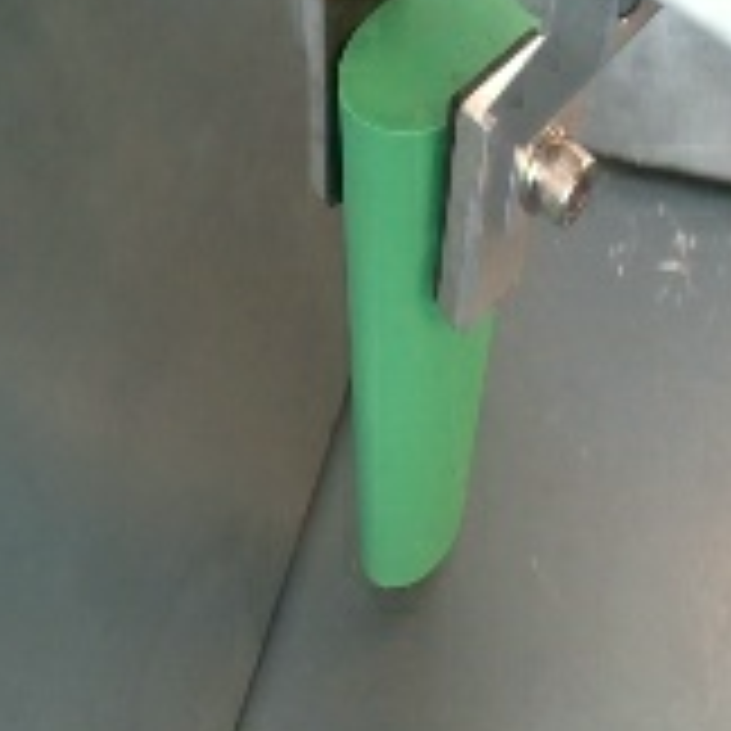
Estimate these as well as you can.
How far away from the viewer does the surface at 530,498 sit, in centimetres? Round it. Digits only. 28
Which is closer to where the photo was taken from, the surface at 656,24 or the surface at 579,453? surface at 579,453
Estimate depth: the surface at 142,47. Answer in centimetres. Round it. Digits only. 26
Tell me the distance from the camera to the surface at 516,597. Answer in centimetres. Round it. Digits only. 27
